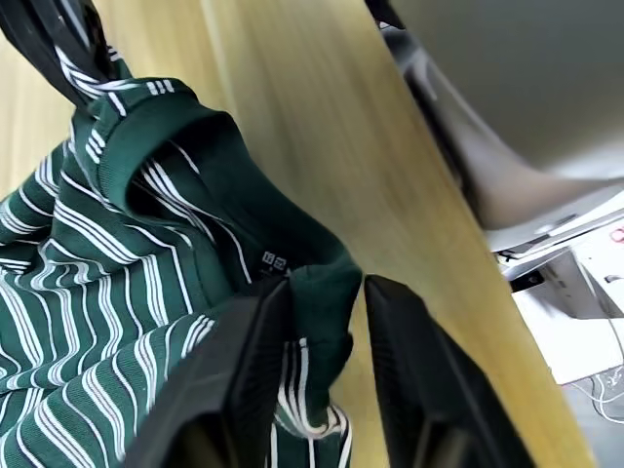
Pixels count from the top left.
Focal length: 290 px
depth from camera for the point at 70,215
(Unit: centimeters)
14.0 centimeters.
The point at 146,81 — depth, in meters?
0.113 meters.
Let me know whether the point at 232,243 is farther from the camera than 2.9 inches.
Yes.
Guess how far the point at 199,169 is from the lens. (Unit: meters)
0.119 meters.
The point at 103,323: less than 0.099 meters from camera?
No.
